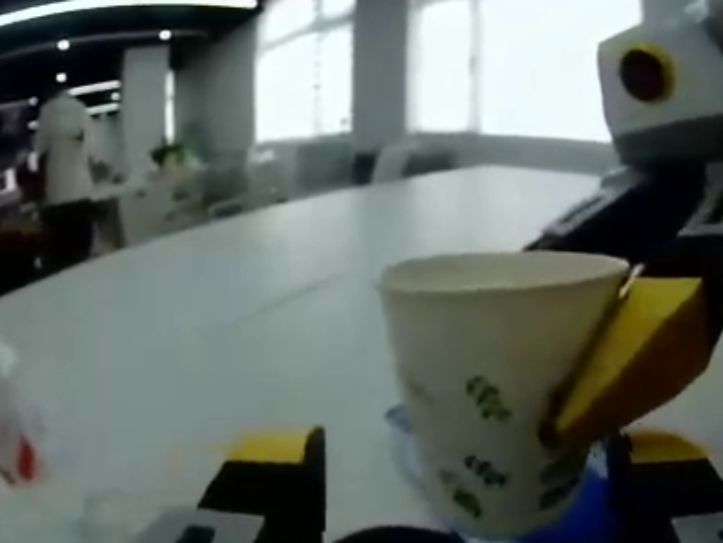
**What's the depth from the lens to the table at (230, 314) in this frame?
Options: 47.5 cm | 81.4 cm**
47.5 cm

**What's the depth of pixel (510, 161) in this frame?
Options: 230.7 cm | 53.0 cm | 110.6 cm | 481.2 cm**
230.7 cm

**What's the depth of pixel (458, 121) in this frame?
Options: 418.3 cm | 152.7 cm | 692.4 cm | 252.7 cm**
252.7 cm

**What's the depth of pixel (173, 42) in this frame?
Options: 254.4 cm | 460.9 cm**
460.9 cm

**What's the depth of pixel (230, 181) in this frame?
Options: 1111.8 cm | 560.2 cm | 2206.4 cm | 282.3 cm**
282.3 cm

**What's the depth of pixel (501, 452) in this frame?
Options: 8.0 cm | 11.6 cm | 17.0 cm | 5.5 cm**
8.0 cm

